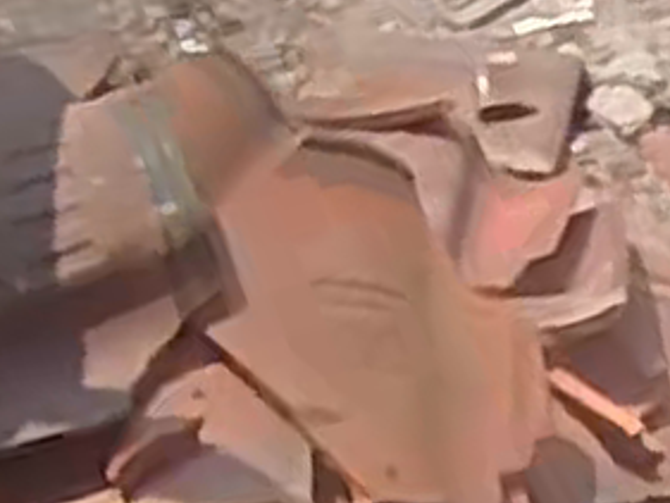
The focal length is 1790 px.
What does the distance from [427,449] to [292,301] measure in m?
0.155

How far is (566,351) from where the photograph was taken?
60.08 inches

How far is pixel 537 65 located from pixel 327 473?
3.007 feet

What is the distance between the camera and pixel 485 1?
2.298 meters

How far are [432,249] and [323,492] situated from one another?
0.301 m

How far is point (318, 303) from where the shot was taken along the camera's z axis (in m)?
1.398

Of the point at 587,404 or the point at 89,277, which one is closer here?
the point at 89,277

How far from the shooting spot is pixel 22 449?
125.6 cm

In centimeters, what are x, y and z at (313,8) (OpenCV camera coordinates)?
(-2.6, -31.0, 230.3)

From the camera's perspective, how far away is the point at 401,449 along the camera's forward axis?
1351 millimetres

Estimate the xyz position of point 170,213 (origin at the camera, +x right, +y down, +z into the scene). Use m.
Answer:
(-0.121, -0.028, 1.350)

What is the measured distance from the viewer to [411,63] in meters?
2.122

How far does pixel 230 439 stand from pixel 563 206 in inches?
23.09

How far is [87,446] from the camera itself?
4.160 feet

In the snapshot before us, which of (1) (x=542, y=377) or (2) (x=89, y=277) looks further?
(1) (x=542, y=377)

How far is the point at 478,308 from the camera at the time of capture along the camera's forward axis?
1.511 m

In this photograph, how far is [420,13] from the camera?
2.246 meters

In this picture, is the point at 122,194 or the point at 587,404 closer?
the point at 122,194

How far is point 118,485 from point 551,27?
113.2 cm

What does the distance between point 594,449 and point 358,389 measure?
0.232m

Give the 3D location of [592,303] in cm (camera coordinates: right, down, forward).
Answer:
(23.0, 4.7, 158.9)
